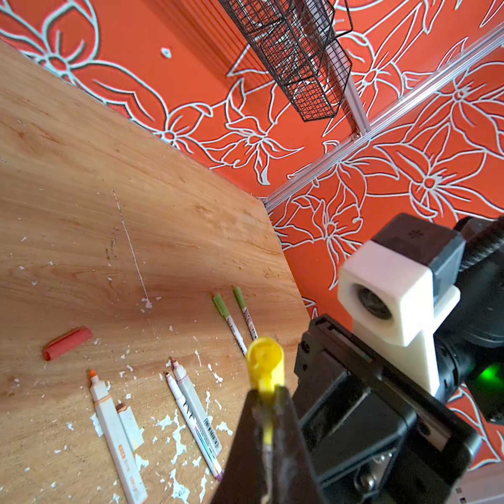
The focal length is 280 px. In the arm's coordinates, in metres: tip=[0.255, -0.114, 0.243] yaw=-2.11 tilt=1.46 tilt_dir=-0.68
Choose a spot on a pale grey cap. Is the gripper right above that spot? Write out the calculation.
Pale grey cap: pixel (131, 421)
Where the gripper would land: below the image
Offset right in the image ≈ 0.077 m
Offset up in the image ≈ 0.082 m
Image right, in the arm's axes = (cos(yaw), sin(yaw)) = (cos(-2.11), sin(-2.11)) = (-0.513, -0.858)
Image up, in the arm's axes = (-sin(yaw), cos(yaw)) = (0.858, -0.513)
Move = offset right × image right + offset up × image up = 0.077 × (-0.513, -0.858) + 0.082 × (0.858, -0.513) = (0.031, -0.108) m
Target = tip + move = (0.255, -0.114) + (0.031, -0.108) = (0.286, -0.222) m
Length of the move = √(0.031² + (-0.108)²) = 0.112 m
Lined up (within 0.02 m)? 0.112 ≥ 0.02, so no
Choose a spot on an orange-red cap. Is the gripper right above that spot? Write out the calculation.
Orange-red cap: pixel (68, 342)
Where the gripper would land: below the image
Offset right in the image ≈ -0.012 m
Offset up in the image ≈ 0.119 m
Image right, in the arm's axes = (cos(yaw), sin(yaw)) = (cos(-2.11), sin(-2.11)) = (-0.513, -0.858)
Image up, in the arm's axes = (-sin(yaw), cos(yaw)) = (0.858, -0.513)
Move = offset right × image right + offset up × image up = -0.012 × (-0.513, -0.858) + 0.119 × (0.858, -0.513) = (0.108, -0.051) m
Target = tip + move = (0.255, -0.114) + (0.108, -0.051) = (0.363, -0.165) m
Length of the move = √(0.108² + (-0.051)²) = 0.119 m
Lined up (within 0.02 m)? 0.119 ≥ 0.02, so no
